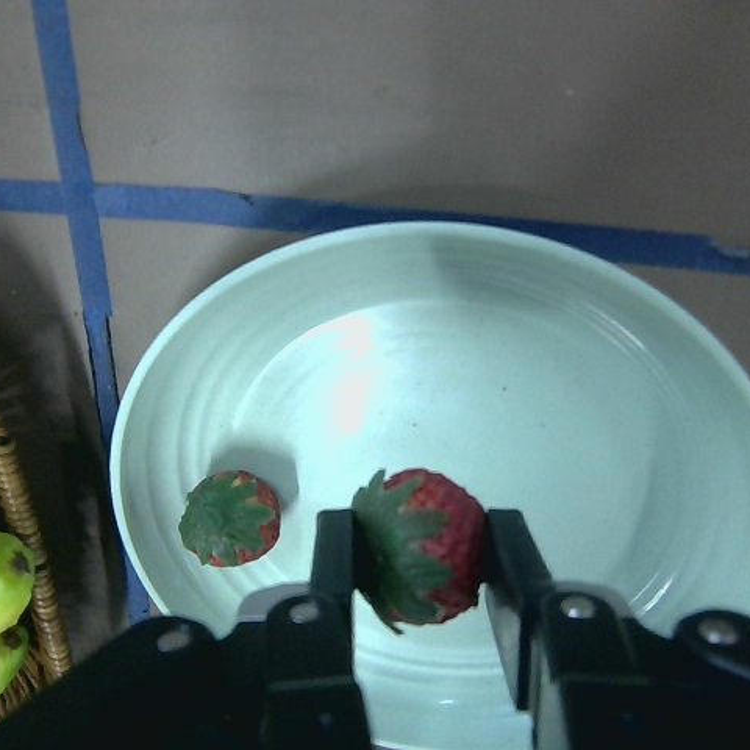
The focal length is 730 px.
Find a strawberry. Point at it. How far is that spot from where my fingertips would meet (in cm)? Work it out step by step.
Where the fingertips would meet: at (421, 550), depth ≈ 15.9 cm
Strawberry: at (417, 542), depth ≈ 13.9 cm
Ahead = object depth - fingertip depth = 13.9 - 15.9 = -2.0 cm
Right of the fingertips ≈ -0.2 cm
Down from the fingertips ≈ -0.6 cm
Total distance = sqrt(ahead^2 + right^2 + down^2) = sqrt((-2.0)^2 + (-0.2)^2 + (-0.6)^2) = 2.1 cm
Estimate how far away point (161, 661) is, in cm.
10.0
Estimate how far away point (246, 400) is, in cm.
22.0
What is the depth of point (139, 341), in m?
0.23
